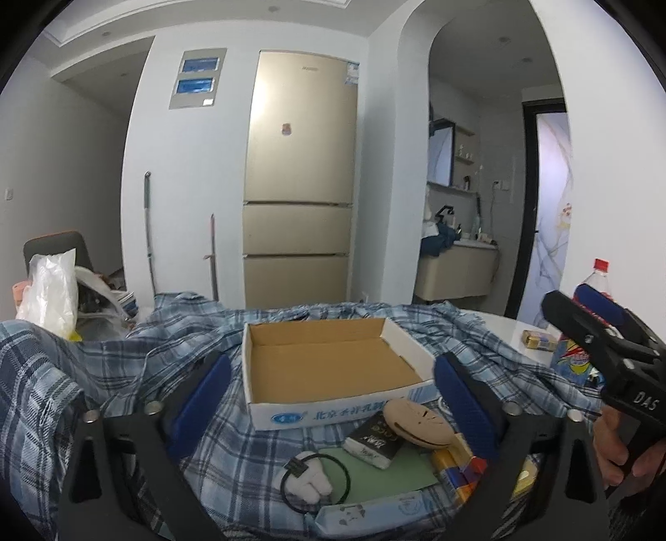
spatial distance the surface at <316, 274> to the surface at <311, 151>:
2.0ft
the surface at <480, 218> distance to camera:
6.6ft
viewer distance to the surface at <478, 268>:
5.5ft
